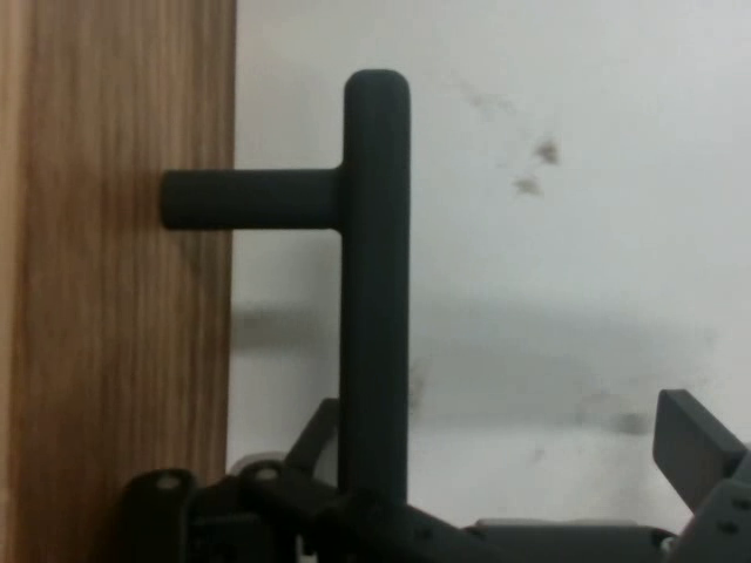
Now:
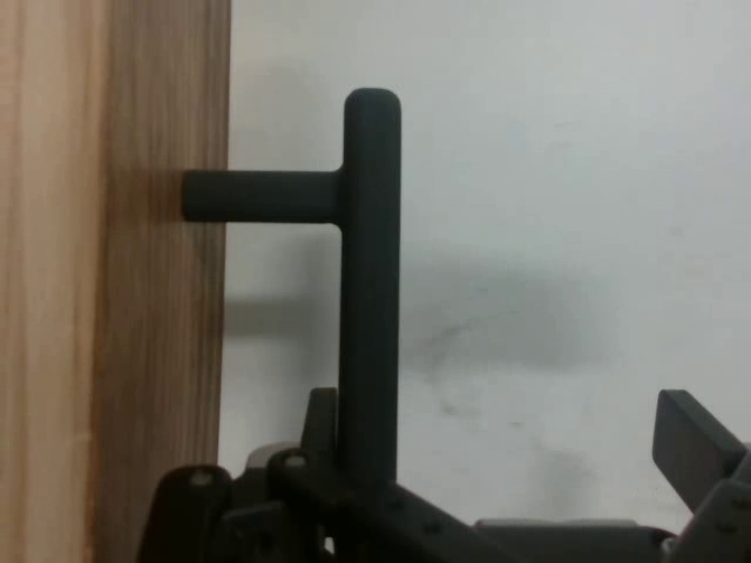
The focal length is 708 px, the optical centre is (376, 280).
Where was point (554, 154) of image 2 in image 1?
out of view
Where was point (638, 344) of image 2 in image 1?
out of view
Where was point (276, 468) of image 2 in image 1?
on the gripper
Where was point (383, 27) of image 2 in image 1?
out of view
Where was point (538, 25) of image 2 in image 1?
out of view
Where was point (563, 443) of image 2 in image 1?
out of view
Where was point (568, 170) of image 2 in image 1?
out of view
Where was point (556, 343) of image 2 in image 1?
out of view
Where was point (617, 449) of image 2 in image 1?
out of view
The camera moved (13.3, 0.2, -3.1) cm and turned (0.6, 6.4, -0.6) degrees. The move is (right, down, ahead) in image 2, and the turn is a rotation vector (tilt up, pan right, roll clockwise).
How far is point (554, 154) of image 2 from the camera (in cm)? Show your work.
Match in image 1: out of view, so can't triangulate
Estimated depth ≈ 25.8 cm
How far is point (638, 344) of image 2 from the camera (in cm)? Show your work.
Match in image 1: out of view, so can't triangulate
Estimated depth ≈ 25.1 cm
